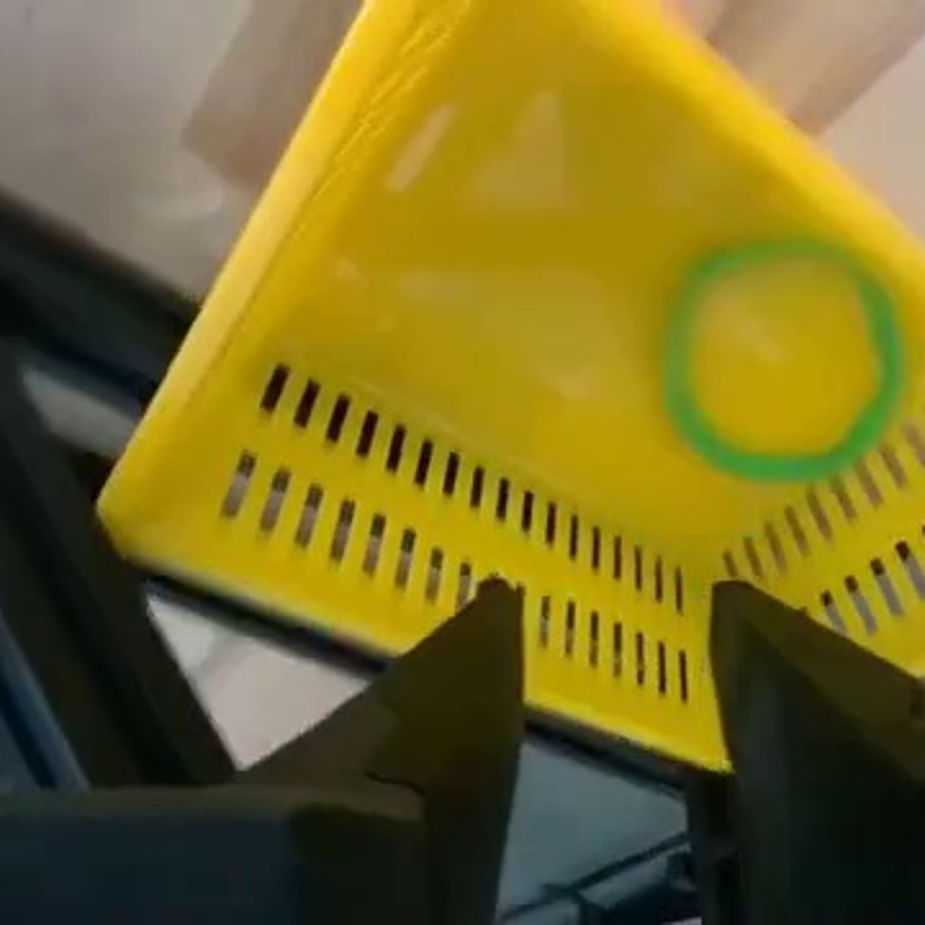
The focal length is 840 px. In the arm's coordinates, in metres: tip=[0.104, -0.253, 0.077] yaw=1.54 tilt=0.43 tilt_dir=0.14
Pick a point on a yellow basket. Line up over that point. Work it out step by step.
Yellow basket: pixel (489, 363)
Where the gripper would land: (562, 277)
Gap right in the picture: about -0.016 m
Gap up in the picture: about -0.021 m
Picture right, in the arm's axes = (cos(yaw), sin(yaw)) = (cos(1.54), sin(1.54)) = (0.031, 1.000)
Picture up, in the arm's axes = (-sin(yaw), cos(yaw)) = (-1.000, 0.031)
Move = gap right * picture right + gap up * picture up = -0.016 * (0.031, 1.000) + (-0.021) * (-1.000, 0.031) = (0.021, -0.017) m
New position = tip + move = (0.104, -0.253) + (0.021, -0.017) = (0.125, -0.270) m
Length of the move = sqrt(0.021^2 + (-0.017)^2) = 0.027 m
Lined up before moving (within 0.02 m)? 0.027 >= 0.02, so no
